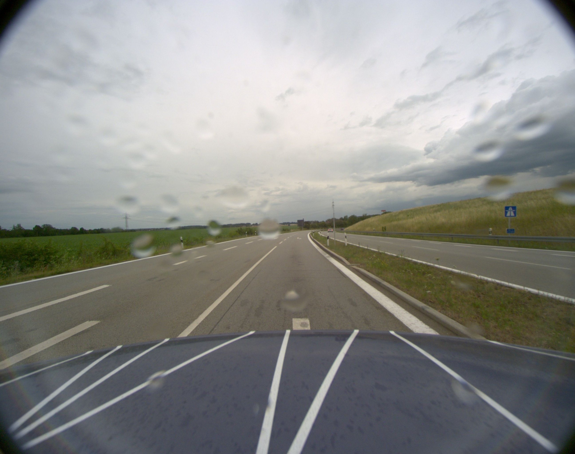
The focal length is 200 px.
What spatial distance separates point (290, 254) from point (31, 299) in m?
9.91

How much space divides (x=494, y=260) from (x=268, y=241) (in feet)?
60.9

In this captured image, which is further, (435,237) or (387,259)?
(435,237)

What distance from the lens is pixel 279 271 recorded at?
25.3 ft

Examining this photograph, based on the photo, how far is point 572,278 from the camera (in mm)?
5885

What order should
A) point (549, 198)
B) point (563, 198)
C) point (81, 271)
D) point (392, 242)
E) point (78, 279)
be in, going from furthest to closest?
point (549, 198)
point (563, 198)
point (392, 242)
point (81, 271)
point (78, 279)

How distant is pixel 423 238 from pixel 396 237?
516 centimetres

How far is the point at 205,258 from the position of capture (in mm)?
11264

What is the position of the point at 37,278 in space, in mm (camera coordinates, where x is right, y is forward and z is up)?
(-9887, 7943, -1938)

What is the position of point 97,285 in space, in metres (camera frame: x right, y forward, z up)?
(-5.85, 6.20, -1.74)

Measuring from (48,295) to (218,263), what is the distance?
17.1 feet

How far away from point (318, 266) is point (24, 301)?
868 cm

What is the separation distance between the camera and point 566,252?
11201 millimetres

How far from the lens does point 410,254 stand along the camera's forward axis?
11.4m

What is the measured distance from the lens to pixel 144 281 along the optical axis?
21.5 ft

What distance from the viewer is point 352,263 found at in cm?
883

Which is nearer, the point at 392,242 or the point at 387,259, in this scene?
the point at 387,259

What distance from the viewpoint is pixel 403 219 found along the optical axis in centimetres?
4486

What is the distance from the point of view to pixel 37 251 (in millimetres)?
10055

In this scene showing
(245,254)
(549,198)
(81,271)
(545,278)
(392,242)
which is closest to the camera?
(545,278)

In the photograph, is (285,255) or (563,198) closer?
(285,255)

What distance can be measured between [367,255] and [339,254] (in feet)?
5.06

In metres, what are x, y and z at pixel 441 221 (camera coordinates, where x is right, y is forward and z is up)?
(22.28, 29.52, 1.12)
